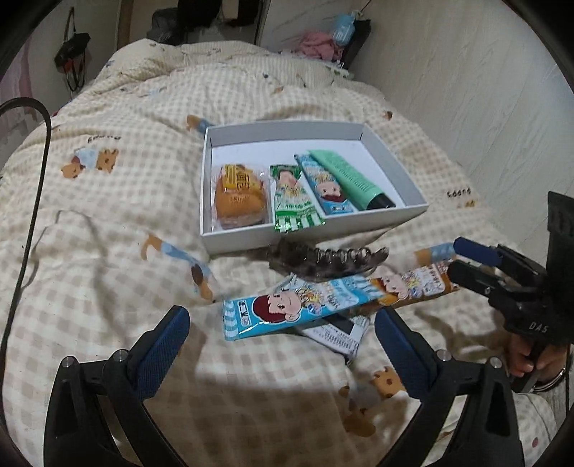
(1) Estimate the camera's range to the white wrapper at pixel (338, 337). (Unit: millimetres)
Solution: 176 mm
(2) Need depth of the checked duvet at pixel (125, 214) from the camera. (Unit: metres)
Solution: 0.154 m
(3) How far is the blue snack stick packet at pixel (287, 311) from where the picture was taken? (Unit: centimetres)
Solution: 16.5 cm
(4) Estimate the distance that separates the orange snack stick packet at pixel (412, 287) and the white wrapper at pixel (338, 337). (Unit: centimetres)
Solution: 9.5 cm
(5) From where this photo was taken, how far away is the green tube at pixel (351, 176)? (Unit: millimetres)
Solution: 256 mm
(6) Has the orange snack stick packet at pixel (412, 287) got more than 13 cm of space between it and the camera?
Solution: yes
